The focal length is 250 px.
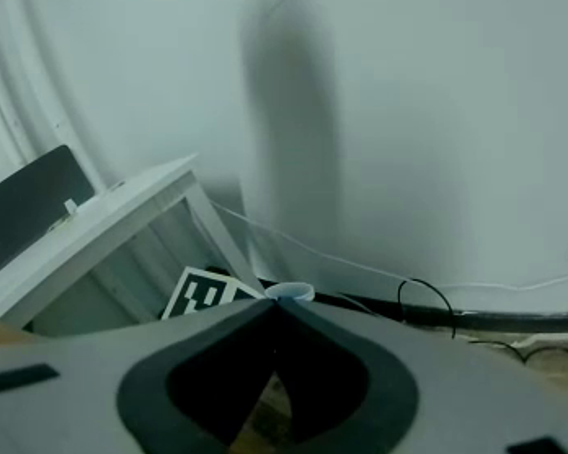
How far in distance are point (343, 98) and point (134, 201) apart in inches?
18.67

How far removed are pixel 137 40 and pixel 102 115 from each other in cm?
53.5

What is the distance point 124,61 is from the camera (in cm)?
65.2

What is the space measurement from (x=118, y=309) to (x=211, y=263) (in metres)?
0.522

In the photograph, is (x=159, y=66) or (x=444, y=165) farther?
(x=159, y=66)

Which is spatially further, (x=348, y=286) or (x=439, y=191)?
(x=348, y=286)

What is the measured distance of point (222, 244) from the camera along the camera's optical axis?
0.671 m

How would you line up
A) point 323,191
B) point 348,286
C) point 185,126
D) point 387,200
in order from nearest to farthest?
point 387,200, point 323,191, point 185,126, point 348,286

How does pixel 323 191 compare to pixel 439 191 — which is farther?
pixel 323 191

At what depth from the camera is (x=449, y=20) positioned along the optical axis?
25.0 cm

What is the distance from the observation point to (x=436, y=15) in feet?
0.834

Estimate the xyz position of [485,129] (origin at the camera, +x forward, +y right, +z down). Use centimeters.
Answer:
(33.5, 34.7, -15.2)

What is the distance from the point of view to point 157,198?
51.6 cm

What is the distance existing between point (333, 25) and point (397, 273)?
629 millimetres

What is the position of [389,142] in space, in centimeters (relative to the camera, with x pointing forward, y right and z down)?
(44.4, 20.7, -15.9)

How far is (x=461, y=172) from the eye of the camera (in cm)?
40.7

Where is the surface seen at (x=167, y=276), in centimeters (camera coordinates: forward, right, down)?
(109.5, -53.4, 24.1)

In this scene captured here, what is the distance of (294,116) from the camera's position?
507 millimetres

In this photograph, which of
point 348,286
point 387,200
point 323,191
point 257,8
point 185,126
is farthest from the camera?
point 348,286

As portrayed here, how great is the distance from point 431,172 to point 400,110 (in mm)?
140

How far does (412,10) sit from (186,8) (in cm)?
50.2

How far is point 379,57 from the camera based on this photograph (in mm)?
343

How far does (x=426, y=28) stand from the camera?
27.5 cm
